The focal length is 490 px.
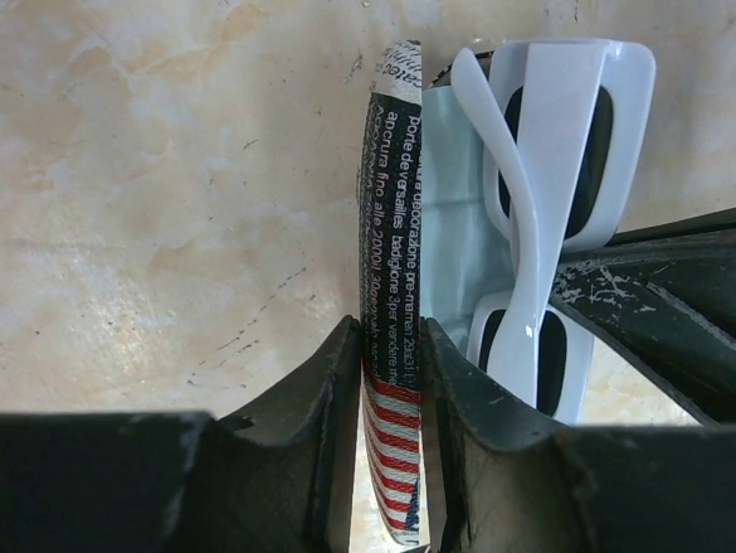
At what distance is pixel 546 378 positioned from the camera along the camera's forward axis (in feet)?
0.554

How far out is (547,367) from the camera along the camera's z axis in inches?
6.61

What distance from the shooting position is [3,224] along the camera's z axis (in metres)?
0.174

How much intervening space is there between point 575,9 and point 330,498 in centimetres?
18.8

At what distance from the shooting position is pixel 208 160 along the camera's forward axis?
0.177 meters

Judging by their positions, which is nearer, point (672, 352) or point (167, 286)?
point (672, 352)

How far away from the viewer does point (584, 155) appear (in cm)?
13.8

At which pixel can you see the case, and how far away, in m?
[395, 154], 0.124 m

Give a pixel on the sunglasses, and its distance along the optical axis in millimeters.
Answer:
(555, 116), 127 millimeters

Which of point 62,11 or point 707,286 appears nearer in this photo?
point 707,286

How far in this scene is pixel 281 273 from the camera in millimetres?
195

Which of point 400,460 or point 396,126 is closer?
point 396,126

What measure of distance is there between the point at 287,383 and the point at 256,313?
107 mm

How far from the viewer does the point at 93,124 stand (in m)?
0.168

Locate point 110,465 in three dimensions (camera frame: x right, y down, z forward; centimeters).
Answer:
(-1.7, 1.2, 3.3)

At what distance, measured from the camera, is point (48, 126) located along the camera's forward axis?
166 millimetres

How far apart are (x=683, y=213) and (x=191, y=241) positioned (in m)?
0.208

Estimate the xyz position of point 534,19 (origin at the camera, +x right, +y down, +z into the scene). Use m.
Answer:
(0.061, -0.094, 0.176)

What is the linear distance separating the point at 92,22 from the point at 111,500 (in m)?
0.174

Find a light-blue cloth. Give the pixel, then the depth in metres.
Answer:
[451,217], 0.175 metres
